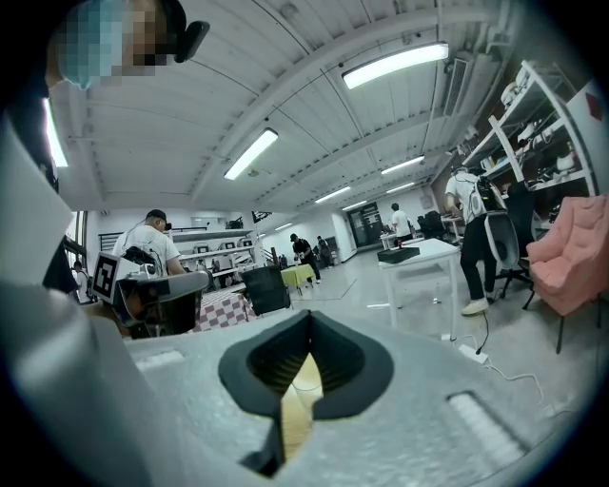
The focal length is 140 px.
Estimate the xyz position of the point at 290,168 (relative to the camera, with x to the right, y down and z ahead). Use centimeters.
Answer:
(-38.9, -177.7, 331.1)

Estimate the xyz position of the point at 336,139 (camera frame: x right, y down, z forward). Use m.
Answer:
(0.613, -2.089, 2.566)

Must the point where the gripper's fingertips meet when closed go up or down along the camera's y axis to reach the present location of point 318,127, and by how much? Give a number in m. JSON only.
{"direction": "up", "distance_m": 2.063}

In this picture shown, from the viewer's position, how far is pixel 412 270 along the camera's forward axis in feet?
4.130

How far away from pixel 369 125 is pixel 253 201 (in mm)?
3895

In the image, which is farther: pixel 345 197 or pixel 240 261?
pixel 345 197

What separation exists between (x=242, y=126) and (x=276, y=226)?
13.650 feet

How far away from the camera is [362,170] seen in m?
4.289

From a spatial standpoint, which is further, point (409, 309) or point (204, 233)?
point (204, 233)

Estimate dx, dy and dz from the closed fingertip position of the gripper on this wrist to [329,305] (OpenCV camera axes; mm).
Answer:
(432, 1140, 2383)

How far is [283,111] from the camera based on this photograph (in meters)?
1.672

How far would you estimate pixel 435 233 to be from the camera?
4253 millimetres

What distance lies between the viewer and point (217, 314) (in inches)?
47.99

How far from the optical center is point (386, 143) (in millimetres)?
2915

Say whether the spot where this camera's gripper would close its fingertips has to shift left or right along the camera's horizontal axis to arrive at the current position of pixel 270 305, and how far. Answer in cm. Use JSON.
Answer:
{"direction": "left", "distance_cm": 46.9}

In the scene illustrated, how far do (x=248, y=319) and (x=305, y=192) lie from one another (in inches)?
176.26

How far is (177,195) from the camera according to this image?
2755mm

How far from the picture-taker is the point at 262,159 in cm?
266.6

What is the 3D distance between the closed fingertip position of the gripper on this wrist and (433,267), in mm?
1618

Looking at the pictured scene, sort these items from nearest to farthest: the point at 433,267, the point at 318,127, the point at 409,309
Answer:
the point at 433,267 < the point at 409,309 < the point at 318,127

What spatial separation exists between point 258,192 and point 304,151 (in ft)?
6.522

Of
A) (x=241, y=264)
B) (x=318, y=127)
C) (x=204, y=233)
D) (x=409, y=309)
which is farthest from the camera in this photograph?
(x=241, y=264)

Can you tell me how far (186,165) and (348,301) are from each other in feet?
12.879

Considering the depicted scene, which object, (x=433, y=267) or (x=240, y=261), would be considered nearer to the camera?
(x=433, y=267)

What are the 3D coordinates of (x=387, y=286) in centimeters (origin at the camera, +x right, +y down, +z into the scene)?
(69.3, 39.2, 110.4)

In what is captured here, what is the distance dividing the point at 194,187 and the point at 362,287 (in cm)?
437.3

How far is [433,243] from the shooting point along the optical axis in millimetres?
1207
